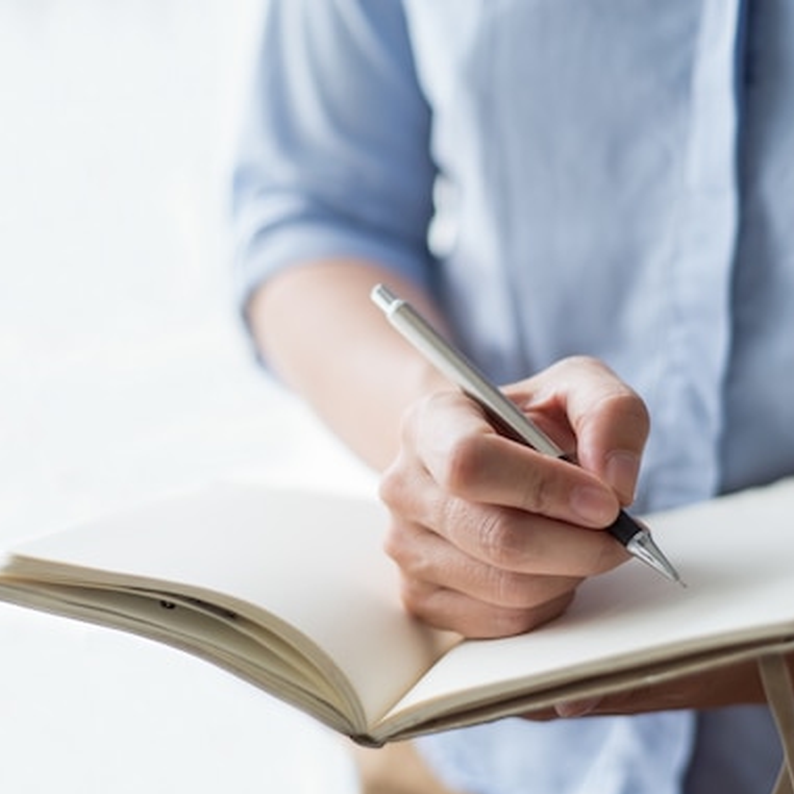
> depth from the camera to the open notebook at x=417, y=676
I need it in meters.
0.600 meters
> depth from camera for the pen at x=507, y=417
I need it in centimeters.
60.3 centimeters
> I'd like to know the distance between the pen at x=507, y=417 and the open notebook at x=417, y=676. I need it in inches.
3.2 inches
